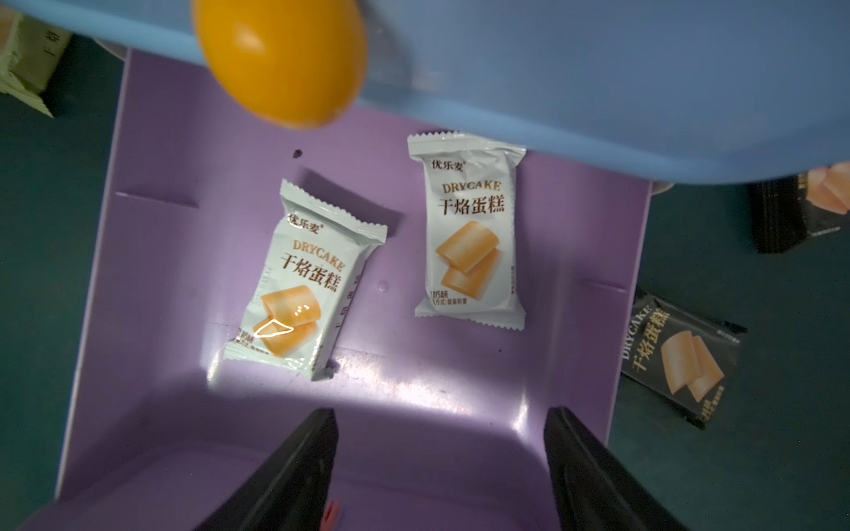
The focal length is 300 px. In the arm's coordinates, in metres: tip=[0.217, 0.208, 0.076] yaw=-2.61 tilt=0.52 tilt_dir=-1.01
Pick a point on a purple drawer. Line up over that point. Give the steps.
Purple drawer: pixel (441, 391)
Going straight down, the gripper lands at: (438, 371)
Offset right in the picture ≈ 0.001 m
Offset up in the picture ≈ -0.010 m
Picture right, in the arm's axes = (cos(yaw), sin(yaw)) = (cos(-2.61), sin(-2.61)) = (-0.862, -0.507)
Picture up, in the arm's axes = (-sin(yaw), cos(yaw)) = (0.507, -0.862)
Move = offset right · picture right + offset up · picture up = 0.001 · (-0.862, -0.507) + (-0.010) · (0.507, -0.862) = (-0.006, 0.008) m
Goal = tip + move = (0.217, 0.208) + (-0.006, 0.008) = (0.211, 0.216) m
Distance to move = √((-0.006)² + 0.008²) = 0.010 m
Lined up already (within 0.02 m)? 0.010 < 0.02, so yes
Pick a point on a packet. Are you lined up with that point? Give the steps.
Packet: pixel (323, 244)
Going straight down, the gripper lands at: (438, 371)
Offset right in the picture ≈ -0.057 m
Offset up in the picture ≈ 0.063 m
Picture right, in the arm's axes = (cos(yaw), sin(yaw)) = (cos(-2.61), sin(-2.61)) = (-0.862, -0.507)
Picture up, in the arm's axes = (-sin(yaw), cos(yaw)) = (0.507, -0.862)
Move = offset right · picture right + offset up · picture up = -0.057 · (-0.862, -0.507) + 0.063 · (0.507, -0.862) = (0.081, -0.025) m
Goal = tip + move = (0.217, 0.208) + (0.081, -0.025) = (0.298, 0.183) m
Distance to move = √(0.081² + (-0.025)²) = 0.085 m
Lined up (within 0.02 m)? 0.085 ≥ 0.02, so no
